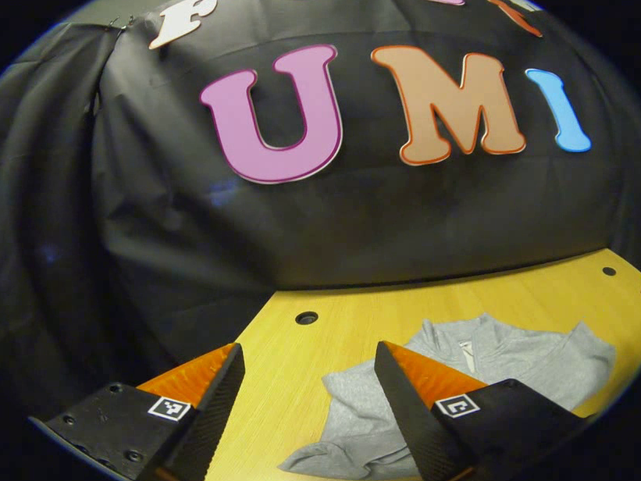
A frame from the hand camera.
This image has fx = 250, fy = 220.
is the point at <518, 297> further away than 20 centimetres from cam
Yes.
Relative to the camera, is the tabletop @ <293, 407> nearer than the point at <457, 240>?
Yes.
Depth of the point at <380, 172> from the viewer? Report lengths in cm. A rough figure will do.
Looks like 43 centimetres.
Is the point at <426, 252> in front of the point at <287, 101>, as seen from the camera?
No.
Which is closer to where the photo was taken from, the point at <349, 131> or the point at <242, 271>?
The point at <349, 131> is closer to the camera.
